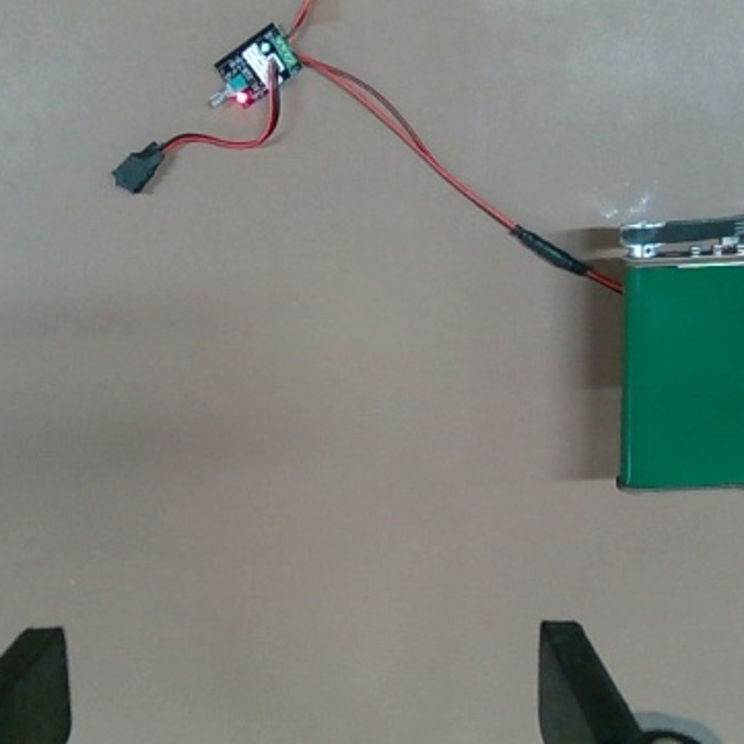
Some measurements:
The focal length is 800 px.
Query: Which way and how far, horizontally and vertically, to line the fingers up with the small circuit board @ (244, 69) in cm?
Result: Left: 6.7 centimeters and up: 21.1 centimeters
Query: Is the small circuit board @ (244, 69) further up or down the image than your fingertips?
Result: Up
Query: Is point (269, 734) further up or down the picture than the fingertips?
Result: Down
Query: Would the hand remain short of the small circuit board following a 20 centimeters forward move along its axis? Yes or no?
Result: Yes
